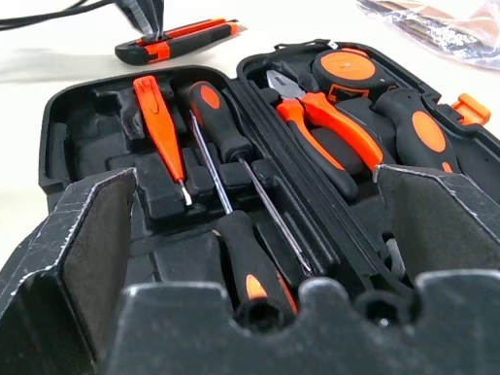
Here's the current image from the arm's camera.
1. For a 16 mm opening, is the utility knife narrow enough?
Nope.
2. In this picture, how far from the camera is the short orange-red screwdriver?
268 mm.
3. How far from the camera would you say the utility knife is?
392 mm.
